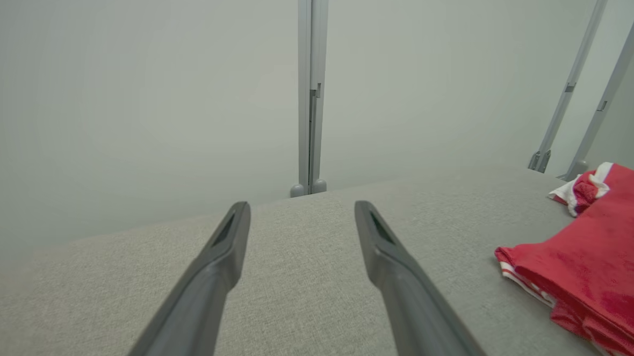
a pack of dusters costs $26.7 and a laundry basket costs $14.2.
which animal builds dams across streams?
a beaver
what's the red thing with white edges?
it's a crumpled piece of red fabric, maybe a towel or a garment.
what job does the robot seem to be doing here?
probably handling or folding fabric
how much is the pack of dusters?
the pack of dusters costs $26.7.
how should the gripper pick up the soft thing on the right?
pinch a raised fold or edge gently and lift slowly so it doesn't slip or snag.
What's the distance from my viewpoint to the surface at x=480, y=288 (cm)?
25.1 centimeters
